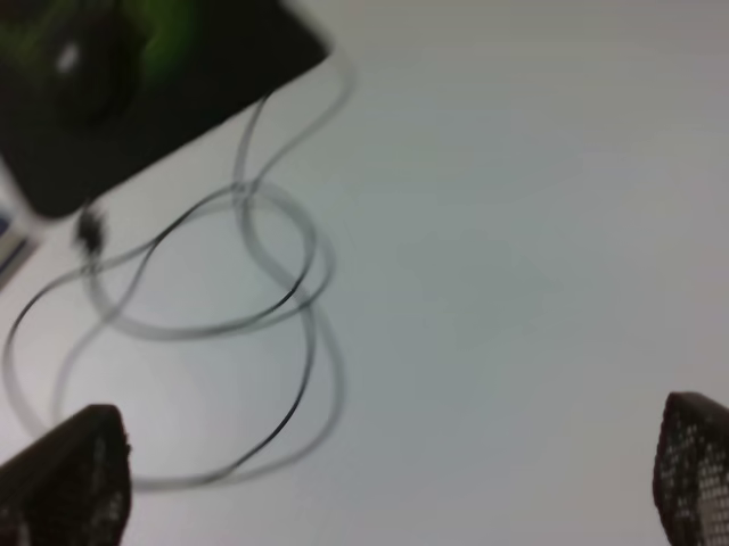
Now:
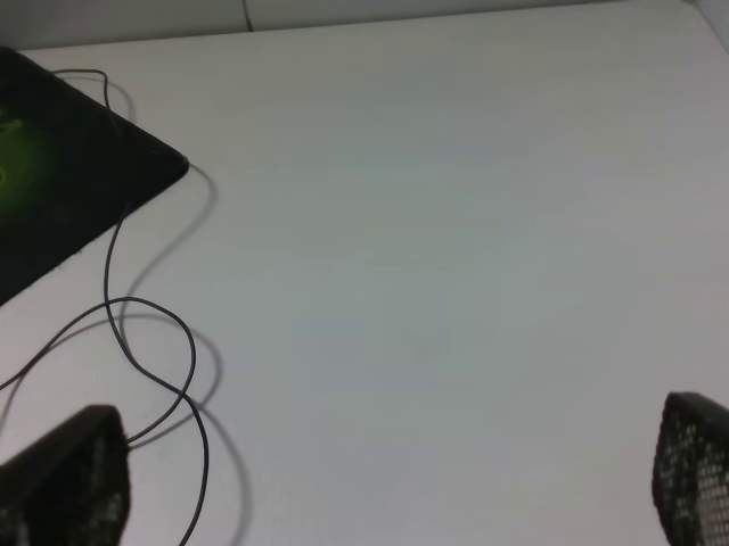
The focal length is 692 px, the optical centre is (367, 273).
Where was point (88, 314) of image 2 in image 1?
[219, 195]
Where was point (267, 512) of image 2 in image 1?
[356, 416]
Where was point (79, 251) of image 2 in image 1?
[215, 128]
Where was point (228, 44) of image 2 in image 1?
out of view
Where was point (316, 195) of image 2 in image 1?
[452, 106]
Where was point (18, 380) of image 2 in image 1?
[150, 245]
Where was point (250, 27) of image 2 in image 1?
out of view
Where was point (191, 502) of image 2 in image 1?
[290, 391]
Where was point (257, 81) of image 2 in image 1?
out of view
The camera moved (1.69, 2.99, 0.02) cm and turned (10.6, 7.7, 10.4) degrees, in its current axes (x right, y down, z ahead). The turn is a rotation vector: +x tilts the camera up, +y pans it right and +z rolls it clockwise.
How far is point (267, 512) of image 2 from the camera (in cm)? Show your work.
Match in image 1: (356, 416)
Lens distortion: small
With the camera's turn undone = (356, 416) rotated by (-10.6, -7.7, -10.4) degrees = (299, 566)
Parallax in y = 566 - 512 = 54 px
Pixels from centre = 566 - 273 = 293 px
Depth = (focal length × move down - pixels from centre × move ahead) / parallax = (692 × 2.99 - 293 × 0.02) / 54 = (2069.08 - 5.86) / 54 = 2063.22 / 54 = 38.2 cm
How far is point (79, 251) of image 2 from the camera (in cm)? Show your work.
Match in image 1: (215, 128)
Lens distortion: small
With the camera's turn undone = (215, 128) rotated by (-10.6, -7.7, -10.4) degrees = (105, 293)
Parallax in y = 293 - 251 = 42 px
Pixels from centre = 293 - 273 = 20 px
Depth = (focal length × move down - pixels from centre × move ahead) / parallax = (692 × 2.99 - 20 × 0.02) / 42 = (2069.08 - 0.4) / 42 = 2068.68 / 42 = 49.3 cm
